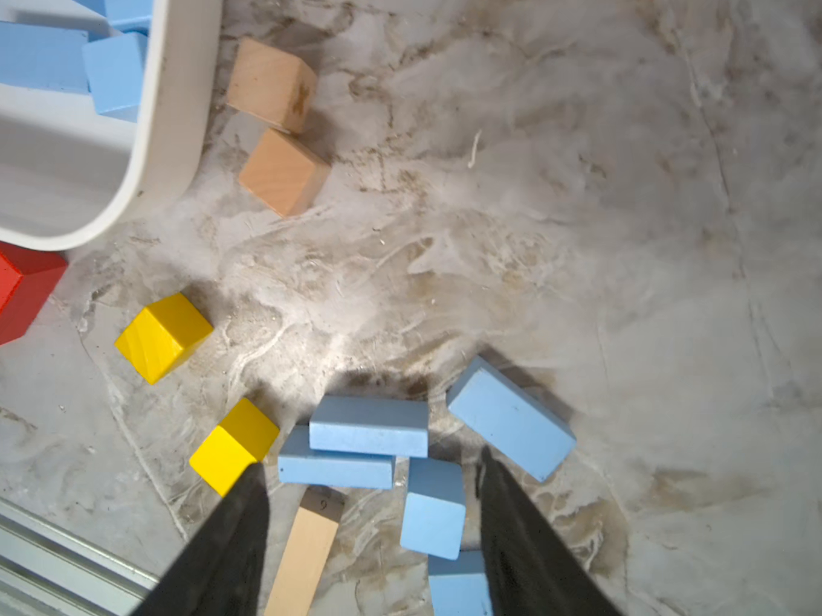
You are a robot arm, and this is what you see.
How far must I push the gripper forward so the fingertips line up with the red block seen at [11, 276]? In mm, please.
124 mm more.
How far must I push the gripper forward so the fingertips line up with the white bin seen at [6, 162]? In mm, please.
167 mm more.
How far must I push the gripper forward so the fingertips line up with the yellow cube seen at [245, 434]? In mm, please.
92 mm more.
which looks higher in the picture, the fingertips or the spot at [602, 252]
The spot at [602, 252] is higher in the picture.
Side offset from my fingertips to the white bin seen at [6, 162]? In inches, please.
Roughly 8.4 in left for the white bin seen at [6, 162].
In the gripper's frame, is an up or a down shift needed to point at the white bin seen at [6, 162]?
In the end effector's frame, pointing straight at the white bin seen at [6, 162] requires the gripper to move up.
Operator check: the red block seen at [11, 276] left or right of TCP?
For the red block seen at [11, 276], it's left.
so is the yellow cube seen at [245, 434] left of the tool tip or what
yes
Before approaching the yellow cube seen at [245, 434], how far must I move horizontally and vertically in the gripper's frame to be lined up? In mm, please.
Aligning the claw with the yellow cube seen at [245, 434] in the gripper's own frame takes 71 mm left and 92 mm down.
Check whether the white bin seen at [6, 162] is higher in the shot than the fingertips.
Yes.
